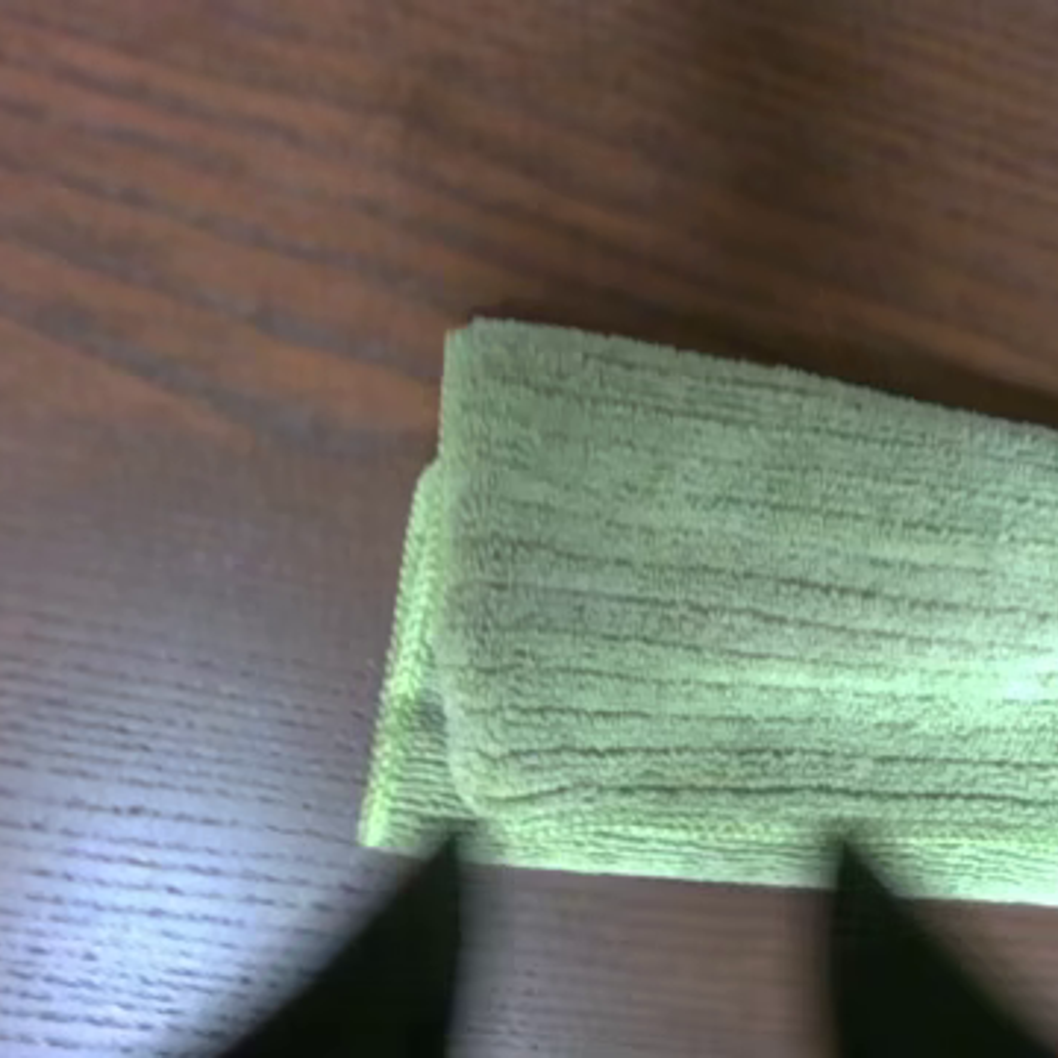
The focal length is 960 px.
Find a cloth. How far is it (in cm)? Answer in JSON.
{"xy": [803, 603], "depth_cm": 20.7}
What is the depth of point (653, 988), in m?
0.21
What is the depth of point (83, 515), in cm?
18.2
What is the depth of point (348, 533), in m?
0.19
